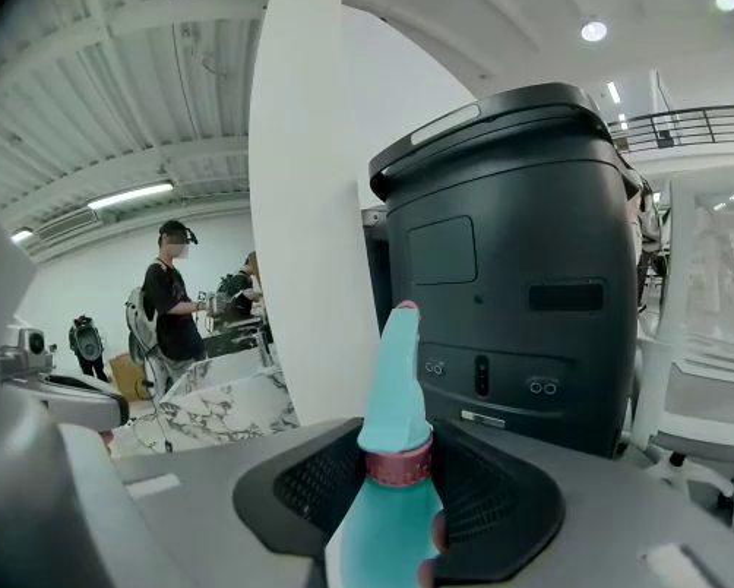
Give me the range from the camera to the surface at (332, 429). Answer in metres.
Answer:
about 0.083 metres
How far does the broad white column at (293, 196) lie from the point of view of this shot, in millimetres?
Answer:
about 445 millimetres
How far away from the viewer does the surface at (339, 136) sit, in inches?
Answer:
about 19.0 inches
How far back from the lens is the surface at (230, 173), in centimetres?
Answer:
about 288.9 centimetres
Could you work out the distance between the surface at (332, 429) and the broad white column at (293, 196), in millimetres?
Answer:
about 466 millimetres
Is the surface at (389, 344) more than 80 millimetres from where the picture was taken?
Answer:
yes
